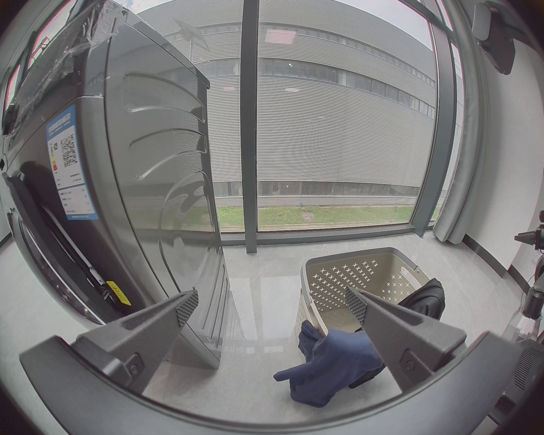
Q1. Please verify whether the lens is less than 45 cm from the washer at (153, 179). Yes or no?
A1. yes

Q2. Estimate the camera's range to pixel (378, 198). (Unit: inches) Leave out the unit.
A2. 42

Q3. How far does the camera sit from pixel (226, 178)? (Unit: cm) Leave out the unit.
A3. 85

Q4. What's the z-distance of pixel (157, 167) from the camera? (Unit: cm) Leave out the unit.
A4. 19

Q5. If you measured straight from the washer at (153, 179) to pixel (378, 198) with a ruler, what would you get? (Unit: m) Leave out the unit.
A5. 1.31

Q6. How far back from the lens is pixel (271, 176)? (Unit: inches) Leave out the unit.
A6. 36

